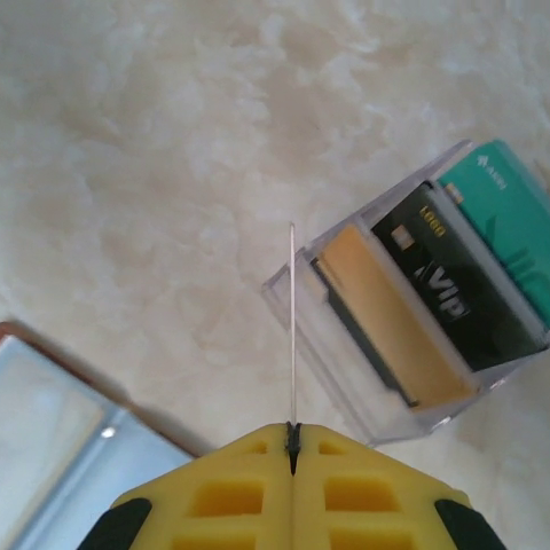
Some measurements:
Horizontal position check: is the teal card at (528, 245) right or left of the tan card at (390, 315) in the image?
right
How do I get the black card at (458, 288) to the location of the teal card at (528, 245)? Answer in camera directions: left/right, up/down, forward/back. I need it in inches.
1.2 to the right, 0.8 up and 0.2 back
